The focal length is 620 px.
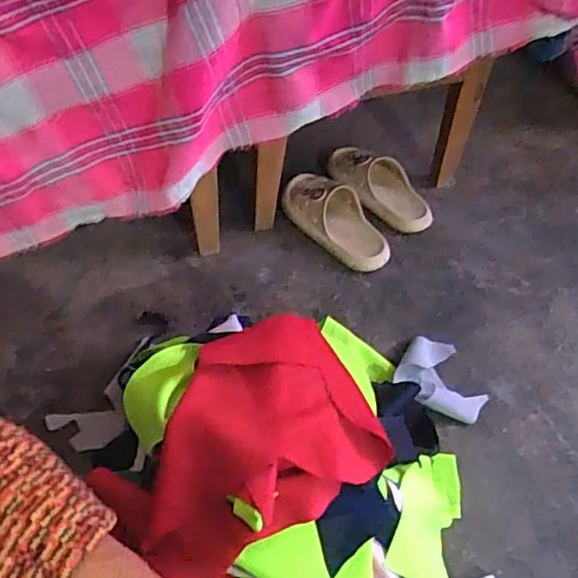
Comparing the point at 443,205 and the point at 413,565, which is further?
the point at 443,205

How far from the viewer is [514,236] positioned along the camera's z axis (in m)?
1.032

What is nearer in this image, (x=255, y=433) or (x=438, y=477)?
(x=255, y=433)

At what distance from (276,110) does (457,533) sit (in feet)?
1.742

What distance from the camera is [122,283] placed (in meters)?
0.909

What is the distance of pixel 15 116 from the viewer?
0.667 metres

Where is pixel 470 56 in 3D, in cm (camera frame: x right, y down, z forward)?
(21.8, -27.9, 73.9)

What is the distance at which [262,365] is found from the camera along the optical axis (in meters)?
0.567

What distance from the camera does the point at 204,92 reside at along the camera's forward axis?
64.5 centimetres

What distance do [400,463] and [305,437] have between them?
21.6 cm

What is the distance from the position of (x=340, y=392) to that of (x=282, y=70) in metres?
0.363

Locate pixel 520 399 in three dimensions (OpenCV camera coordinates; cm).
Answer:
(31.0, 14.8, 82.4)

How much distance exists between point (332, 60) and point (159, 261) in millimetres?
420

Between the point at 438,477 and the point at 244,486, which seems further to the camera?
the point at 438,477

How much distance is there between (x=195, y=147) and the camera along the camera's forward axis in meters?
0.691

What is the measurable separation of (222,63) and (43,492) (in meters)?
0.529

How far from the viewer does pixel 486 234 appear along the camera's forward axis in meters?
1.036

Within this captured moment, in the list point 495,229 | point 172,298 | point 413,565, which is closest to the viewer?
point 413,565

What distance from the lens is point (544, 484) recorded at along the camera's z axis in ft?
2.459

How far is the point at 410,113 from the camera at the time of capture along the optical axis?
1.088m

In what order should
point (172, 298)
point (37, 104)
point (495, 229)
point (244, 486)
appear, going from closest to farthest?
point (244, 486) < point (37, 104) < point (172, 298) < point (495, 229)

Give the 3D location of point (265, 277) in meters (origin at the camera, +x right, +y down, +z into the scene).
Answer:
(-0.035, -0.017, 0.945)

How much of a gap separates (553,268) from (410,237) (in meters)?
0.228
